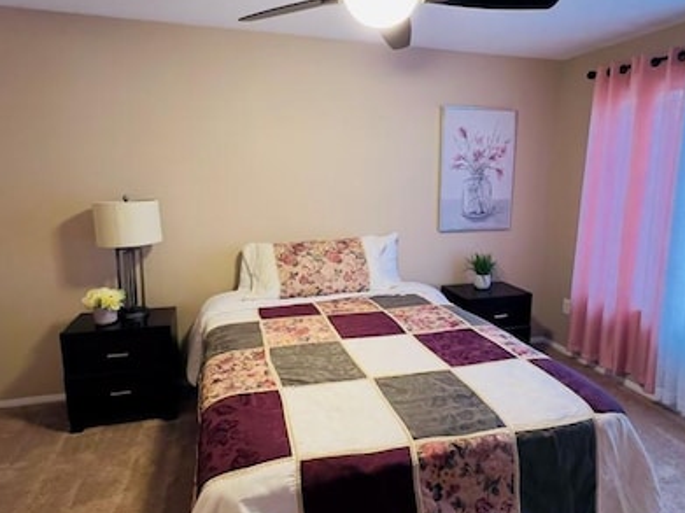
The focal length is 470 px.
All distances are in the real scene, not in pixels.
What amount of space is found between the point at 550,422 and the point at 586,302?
2.13 m

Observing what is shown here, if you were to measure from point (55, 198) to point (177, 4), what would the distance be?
1.32 meters

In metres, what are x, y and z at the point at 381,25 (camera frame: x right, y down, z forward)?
(0.14, -0.82, 1.67)

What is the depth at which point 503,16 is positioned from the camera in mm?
2607

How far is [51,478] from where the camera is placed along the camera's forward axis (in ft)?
7.45

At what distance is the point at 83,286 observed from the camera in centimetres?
297

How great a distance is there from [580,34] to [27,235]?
3.59m

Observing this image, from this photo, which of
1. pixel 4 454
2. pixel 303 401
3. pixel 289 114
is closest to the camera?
pixel 303 401

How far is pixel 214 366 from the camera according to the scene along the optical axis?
2.01m

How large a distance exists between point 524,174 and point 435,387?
2.52m

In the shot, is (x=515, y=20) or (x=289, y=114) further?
(x=289, y=114)

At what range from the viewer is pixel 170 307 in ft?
10.1

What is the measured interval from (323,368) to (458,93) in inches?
95.7

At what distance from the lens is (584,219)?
333 cm

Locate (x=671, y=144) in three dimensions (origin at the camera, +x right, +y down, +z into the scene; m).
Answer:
(1.91, -0.65, 2.64)

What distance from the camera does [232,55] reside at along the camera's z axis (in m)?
2.99

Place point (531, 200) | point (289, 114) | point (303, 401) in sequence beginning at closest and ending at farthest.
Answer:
point (303, 401) → point (289, 114) → point (531, 200)

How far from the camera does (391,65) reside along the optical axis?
328 cm

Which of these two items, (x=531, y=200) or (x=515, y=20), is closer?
(x=515, y=20)

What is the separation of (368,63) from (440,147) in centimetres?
78

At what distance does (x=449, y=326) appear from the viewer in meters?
2.41

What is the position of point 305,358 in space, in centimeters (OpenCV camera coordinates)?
(-15, 43, 203)
